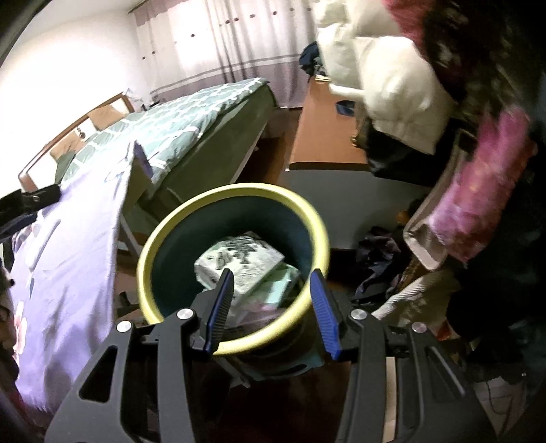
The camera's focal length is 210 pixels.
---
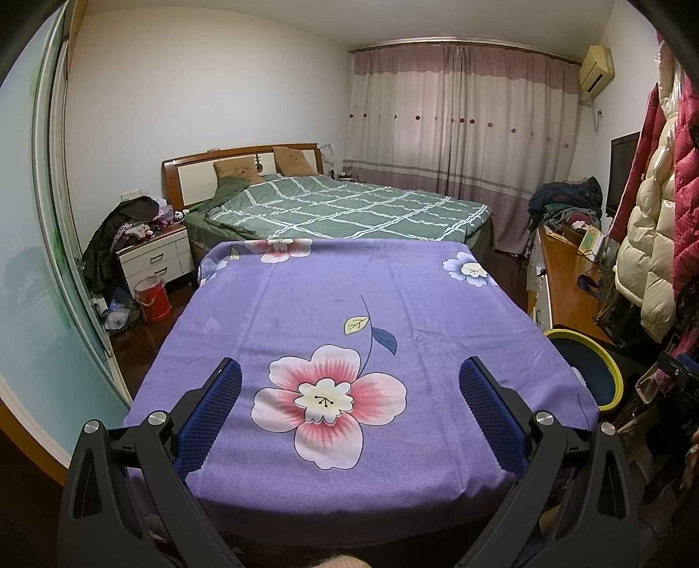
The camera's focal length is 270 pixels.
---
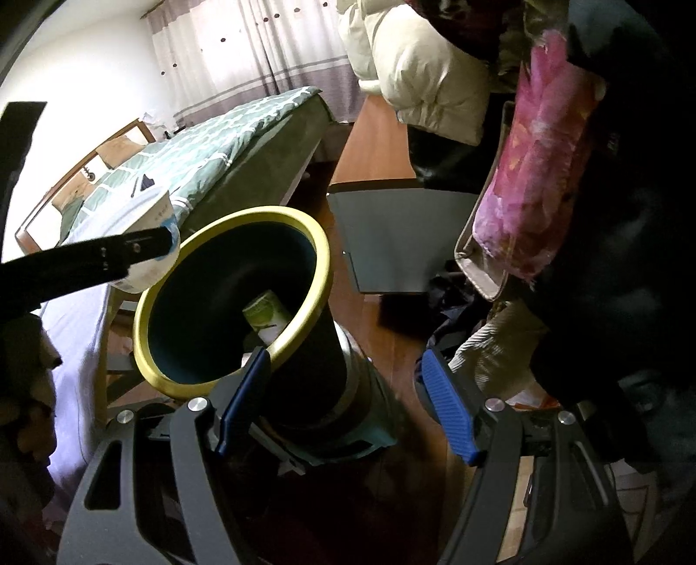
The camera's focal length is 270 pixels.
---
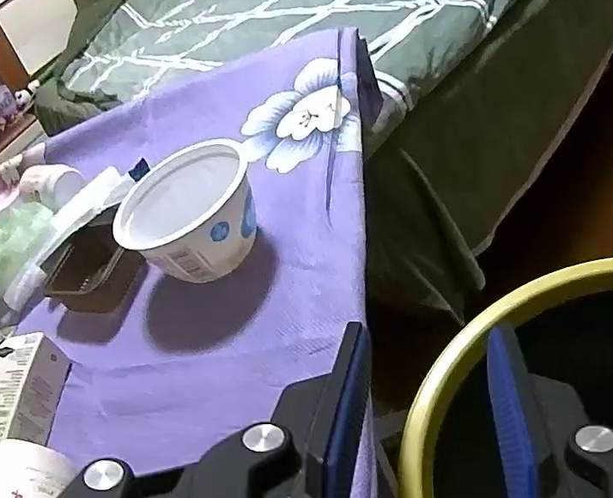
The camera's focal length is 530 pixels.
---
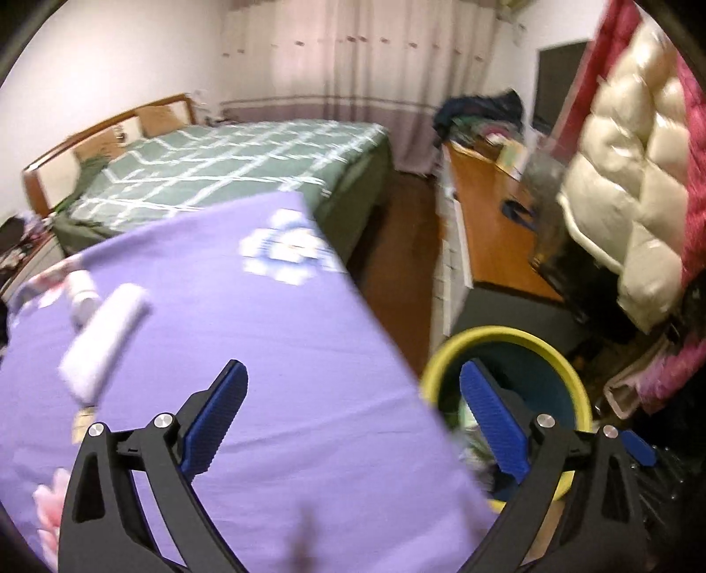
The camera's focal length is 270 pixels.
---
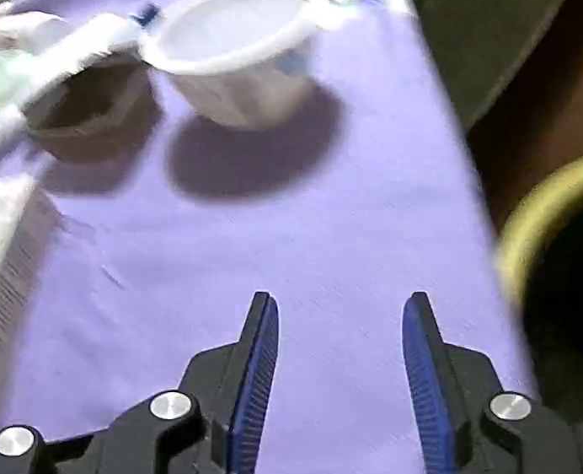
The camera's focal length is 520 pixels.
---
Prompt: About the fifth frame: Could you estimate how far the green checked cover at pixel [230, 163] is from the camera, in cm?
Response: 114.4

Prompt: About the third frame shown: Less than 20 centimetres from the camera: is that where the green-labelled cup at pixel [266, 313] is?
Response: no

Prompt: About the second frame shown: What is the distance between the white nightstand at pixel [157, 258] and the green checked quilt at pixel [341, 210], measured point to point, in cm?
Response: 138.4

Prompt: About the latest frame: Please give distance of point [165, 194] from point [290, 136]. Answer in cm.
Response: 6.9

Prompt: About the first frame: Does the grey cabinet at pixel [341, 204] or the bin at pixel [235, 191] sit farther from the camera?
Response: grey cabinet

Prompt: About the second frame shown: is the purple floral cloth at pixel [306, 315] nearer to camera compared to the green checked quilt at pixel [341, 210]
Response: yes

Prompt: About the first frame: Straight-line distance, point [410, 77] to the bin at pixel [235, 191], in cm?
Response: 27.3

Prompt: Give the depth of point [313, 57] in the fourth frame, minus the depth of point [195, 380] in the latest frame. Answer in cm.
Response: 37.6

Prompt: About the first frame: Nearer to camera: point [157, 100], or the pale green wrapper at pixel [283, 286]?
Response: pale green wrapper at pixel [283, 286]

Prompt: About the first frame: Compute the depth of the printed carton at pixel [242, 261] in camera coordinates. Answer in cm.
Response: 27.4

